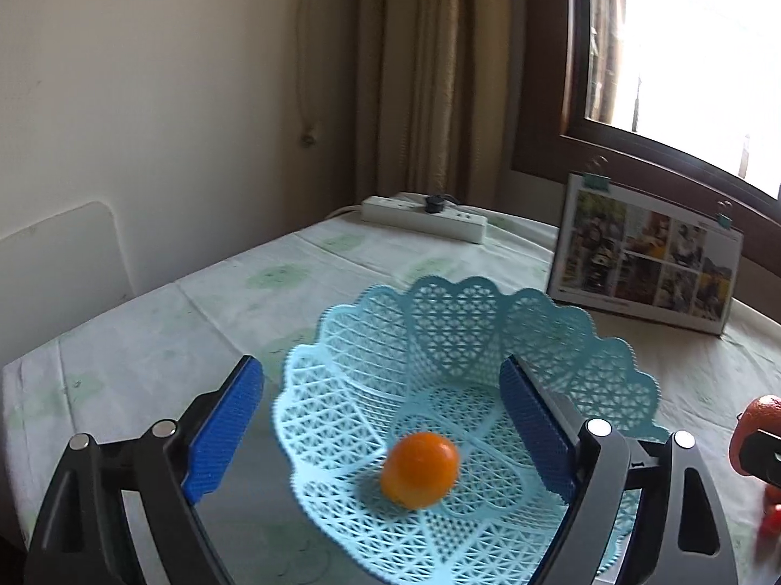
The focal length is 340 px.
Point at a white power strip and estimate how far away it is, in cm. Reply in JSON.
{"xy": [456, 224], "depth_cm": 45.8}
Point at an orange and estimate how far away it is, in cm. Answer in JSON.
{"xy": [419, 472], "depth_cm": 13.3}
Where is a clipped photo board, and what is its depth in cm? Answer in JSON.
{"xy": [631, 254], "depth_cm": 29.5}
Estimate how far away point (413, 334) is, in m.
0.236
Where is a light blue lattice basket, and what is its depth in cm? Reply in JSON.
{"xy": [395, 364], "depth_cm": 22.3}
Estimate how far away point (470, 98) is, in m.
0.662
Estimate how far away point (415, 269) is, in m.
0.372
